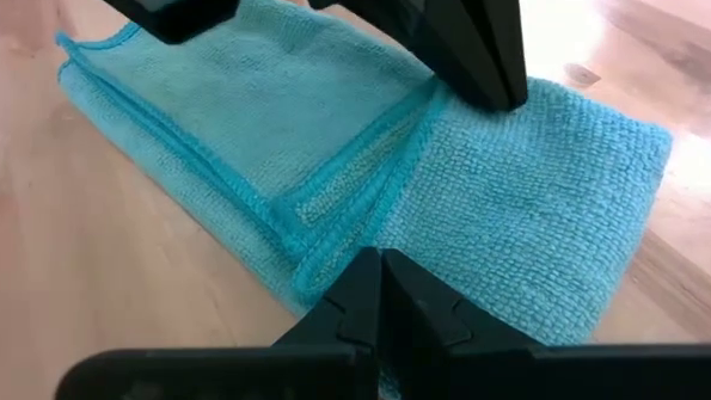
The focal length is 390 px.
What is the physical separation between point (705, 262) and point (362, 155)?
0.103 m

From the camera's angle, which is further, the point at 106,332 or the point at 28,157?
the point at 28,157

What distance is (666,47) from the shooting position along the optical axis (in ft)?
0.515

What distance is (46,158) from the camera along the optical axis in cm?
16.1

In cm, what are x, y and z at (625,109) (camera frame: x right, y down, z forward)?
(9.9, -3.3, 14.2)

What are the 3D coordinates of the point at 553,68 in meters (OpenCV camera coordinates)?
(0.081, -0.053, 0.157)

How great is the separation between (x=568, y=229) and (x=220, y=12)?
5.31 inches

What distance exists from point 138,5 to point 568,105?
13.2 cm

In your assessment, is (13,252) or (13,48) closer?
(13,252)

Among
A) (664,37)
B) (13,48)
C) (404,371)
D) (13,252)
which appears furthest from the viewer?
(13,48)

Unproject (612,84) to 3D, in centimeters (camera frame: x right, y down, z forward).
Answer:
(9.9, -4.5, 14.9)

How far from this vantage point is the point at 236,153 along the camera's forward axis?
0.138 metres

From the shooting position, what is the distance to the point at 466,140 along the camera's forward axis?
11.4 cm

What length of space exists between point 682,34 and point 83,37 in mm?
288

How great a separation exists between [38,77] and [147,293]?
0.149 metres

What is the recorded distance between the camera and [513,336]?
62mm

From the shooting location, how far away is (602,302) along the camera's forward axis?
0.092 metres

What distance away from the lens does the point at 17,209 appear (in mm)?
147

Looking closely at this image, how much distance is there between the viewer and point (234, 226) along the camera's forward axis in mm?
127

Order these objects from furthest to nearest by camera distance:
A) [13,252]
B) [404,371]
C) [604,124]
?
[13,252], [604,124], [404,371]

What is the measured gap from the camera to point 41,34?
8.43 inches

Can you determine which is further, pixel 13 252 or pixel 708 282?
pixel 13 252

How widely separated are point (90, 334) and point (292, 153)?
3.28 inches
